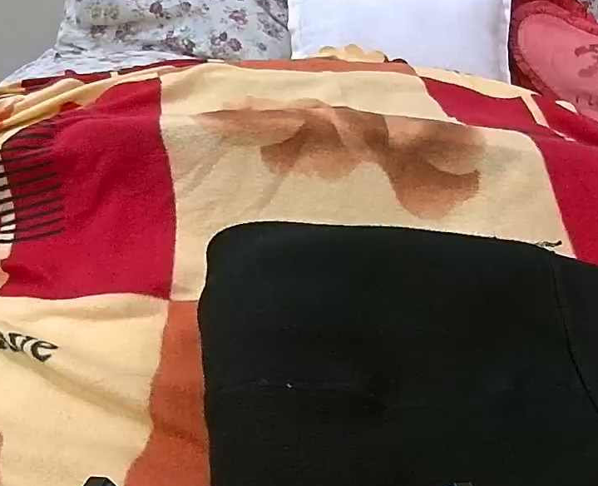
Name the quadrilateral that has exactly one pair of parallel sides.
A trapezoid (or trapezium)
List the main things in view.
A black piece of fabric, a patterned blanket, a floral pillow, a white pillow and a red and pink cushion are in view.
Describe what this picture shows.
A dark piece of fabric lies on a bed covered with a red, cream and orange patterned blanket, with several pillows at the far end.
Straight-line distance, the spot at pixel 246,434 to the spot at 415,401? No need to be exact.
59 mm
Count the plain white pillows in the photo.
There is one plain white pillow.
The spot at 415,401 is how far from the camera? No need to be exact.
164 mm
